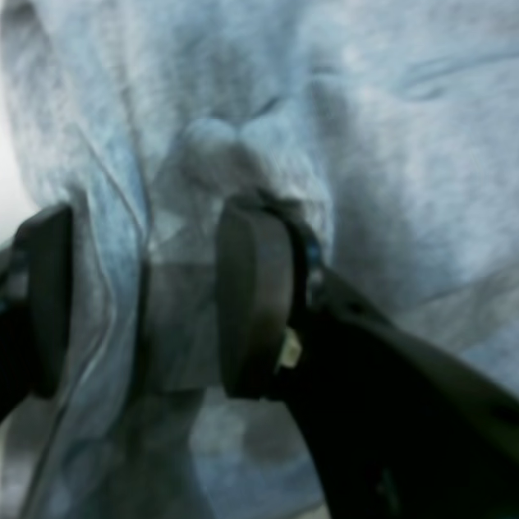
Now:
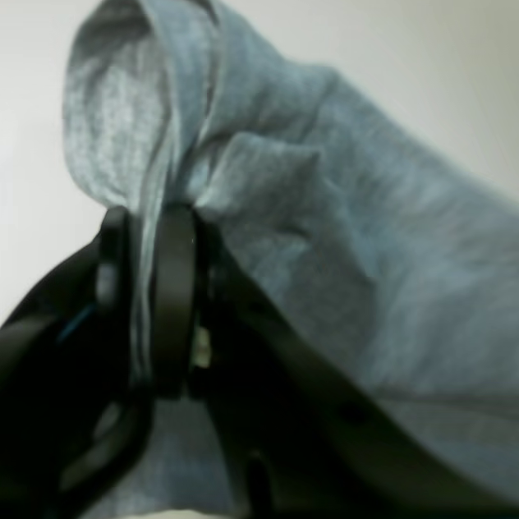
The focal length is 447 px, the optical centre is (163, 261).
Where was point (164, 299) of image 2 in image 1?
moved
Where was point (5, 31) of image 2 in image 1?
out of view
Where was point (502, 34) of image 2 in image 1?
out of view
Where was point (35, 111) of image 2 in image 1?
out of view
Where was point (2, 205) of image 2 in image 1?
out of view
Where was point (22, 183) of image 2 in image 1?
out of view
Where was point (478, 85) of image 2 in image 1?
out of view
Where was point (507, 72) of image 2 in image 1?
out of view
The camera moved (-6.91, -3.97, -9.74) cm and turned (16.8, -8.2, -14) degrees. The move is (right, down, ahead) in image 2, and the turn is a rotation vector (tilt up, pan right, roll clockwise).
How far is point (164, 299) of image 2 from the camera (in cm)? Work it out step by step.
Match in image 1: it moved, so can't triangulate
Depth: about 9.6 cm
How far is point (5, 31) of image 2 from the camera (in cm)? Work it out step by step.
Match in image 1: out of view, so can't triangulate
Depth: about 18.6 cm
